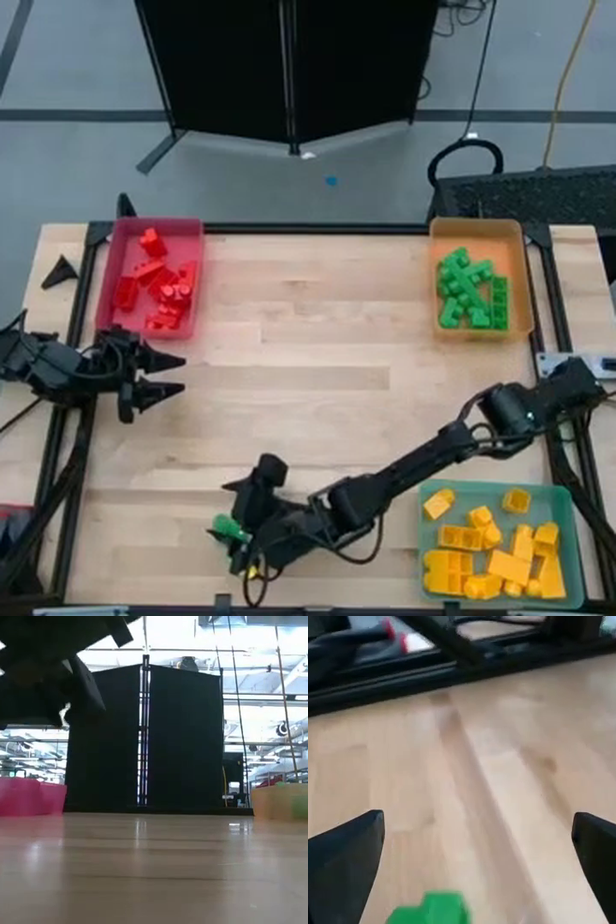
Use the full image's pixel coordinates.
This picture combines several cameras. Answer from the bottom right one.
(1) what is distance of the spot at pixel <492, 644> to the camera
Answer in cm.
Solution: I'd say 38.4 centimetres.
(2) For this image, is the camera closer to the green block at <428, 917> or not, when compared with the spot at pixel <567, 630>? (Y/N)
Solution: Y
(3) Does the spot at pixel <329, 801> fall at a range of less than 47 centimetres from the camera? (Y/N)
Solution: Y
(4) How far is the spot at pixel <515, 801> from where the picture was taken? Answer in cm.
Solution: Roughly 22.9 centimetres.
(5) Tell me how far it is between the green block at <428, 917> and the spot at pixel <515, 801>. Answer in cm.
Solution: About 11.2 centimetres.
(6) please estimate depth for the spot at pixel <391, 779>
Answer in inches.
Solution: About 10.1 inches from the camera.
